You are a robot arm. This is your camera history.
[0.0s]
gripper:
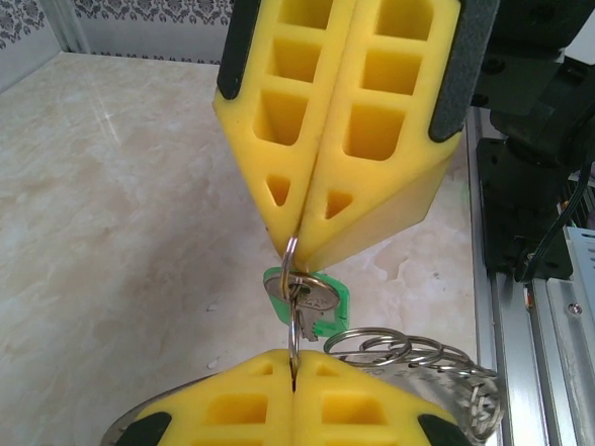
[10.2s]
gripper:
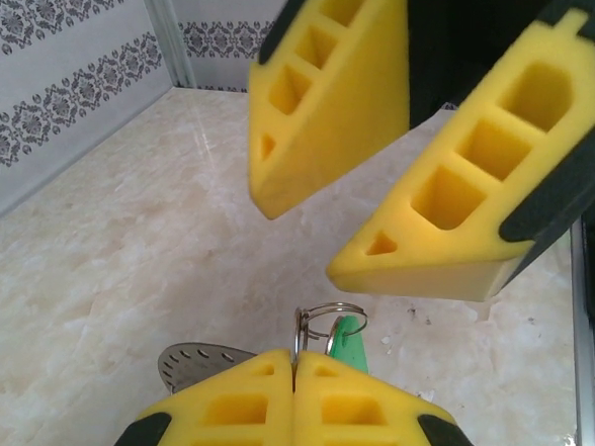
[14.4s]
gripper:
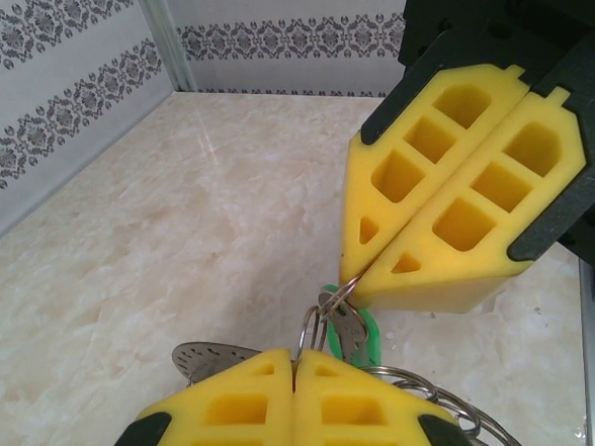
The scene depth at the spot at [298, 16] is 698 millimetres.
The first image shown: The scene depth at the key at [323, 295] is 91 millimetres.
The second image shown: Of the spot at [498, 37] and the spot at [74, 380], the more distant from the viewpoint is the spot at [74, 380].
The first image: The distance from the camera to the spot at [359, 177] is 77 millimetres.
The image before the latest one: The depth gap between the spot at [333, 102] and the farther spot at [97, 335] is 297 millimetres.
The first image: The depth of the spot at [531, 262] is 343 millimetres.
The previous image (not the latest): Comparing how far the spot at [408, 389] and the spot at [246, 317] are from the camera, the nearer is the spot at [408, 389].
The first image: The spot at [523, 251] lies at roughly 358 millimetres from the camera.
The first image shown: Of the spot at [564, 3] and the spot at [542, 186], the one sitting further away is the spot at [542, 186].
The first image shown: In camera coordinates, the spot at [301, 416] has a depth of 64 millimetres.
